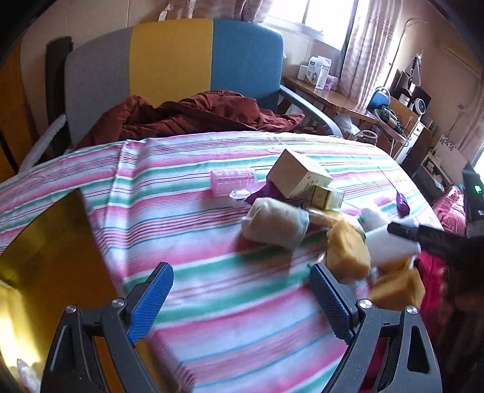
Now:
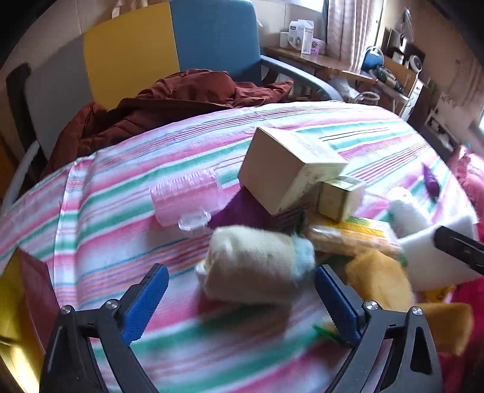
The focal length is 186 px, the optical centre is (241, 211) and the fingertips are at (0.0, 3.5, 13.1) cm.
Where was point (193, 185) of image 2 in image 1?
[240, 175]
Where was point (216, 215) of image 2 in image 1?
[251, 196]
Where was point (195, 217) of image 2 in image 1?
[240, 193]
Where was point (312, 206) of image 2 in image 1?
[308, 200]
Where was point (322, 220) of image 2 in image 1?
[314, 207]
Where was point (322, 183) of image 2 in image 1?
[316, 186]
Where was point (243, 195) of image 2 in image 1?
[270, 186]
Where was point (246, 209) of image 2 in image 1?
[271, 194]
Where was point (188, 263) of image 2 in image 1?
[230, 221]
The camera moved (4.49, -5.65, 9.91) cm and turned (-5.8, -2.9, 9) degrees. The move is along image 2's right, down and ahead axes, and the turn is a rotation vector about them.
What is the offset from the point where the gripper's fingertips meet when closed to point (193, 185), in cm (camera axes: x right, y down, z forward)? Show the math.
Same point in image 1: (240, 175)
Lens distortion: small
Without the rotation = (240, 175) rotated by (5.8, 2.9, -9) degrees = (242, 155)
Shift in x = 242 - 193 = 49 px
Pixels from centre = 242 - 241 = 1 px
Depth = (focal length * move right - pixels from centre * move ahead) / shift = (186 * 4.49 - 1 * 9.91) / 49 = (835.14 - 9.91) / 49 = 825.23 / 49 = 16.8 cm
Right of the camera ~ -4.5 cm
Down from the camera ~ -2.4 cm
From the fingertips = (right, down, depth) - fingertips = (-4.5, -2.4, 16.8) - (0.0, 3.5, 13.1) = (-4.5, -5.9, 3.7) cm
Is that point where the fingertips would close? no
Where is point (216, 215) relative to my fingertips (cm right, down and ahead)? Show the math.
Same point in image 1: (251, 196)
Lens distortion: small
Without the rotation = (251, 196) rotated by (5.8, 2.9, -9) degrees = (257, 175)
Shift in x = 257 - 216 = 41 px
Pixels from centre = 257 - 241 = 16 px
Depth = (focal length * move right - pixels from centre * move ahead) / shift = (186 * 4.49 - 16 * 9.91) / 41 = (835.14 - 158.56) / 41 = 676.58 / 41 = 16.5 cm
Right of the camera = (x - centre x) * depth / focal length = (216 - 241) * 16.5 / 186 = -2.2 cm
Down from the camera = (y - centre y) * depth / focal length = (215 - 211) * 16.5 / 186 = 0.4 cm
From the fingertips = (right, down, depth) - fingertips = (-2.2, 0.4, 16.5) - (0.0, 3.5, 13.1) = (-2.2, -3.1, 3.4) cm
Is that point where the fingertips would close? no
